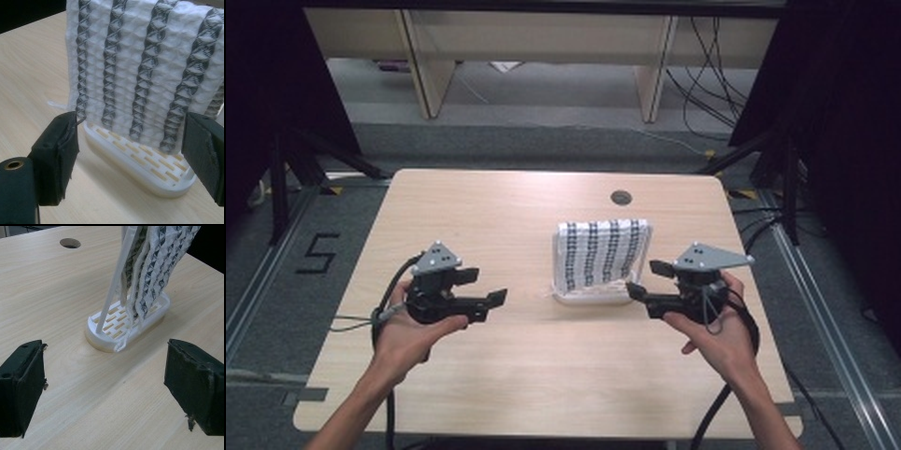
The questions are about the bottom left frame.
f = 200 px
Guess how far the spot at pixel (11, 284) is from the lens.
About 334 mm.
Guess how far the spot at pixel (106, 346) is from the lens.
About 280 mm.
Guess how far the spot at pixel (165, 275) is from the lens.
About 267 mm.
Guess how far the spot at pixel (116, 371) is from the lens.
About 272 mm.
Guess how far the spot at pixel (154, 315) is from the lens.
About 324 mm.
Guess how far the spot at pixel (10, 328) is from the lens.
About 276 mm.
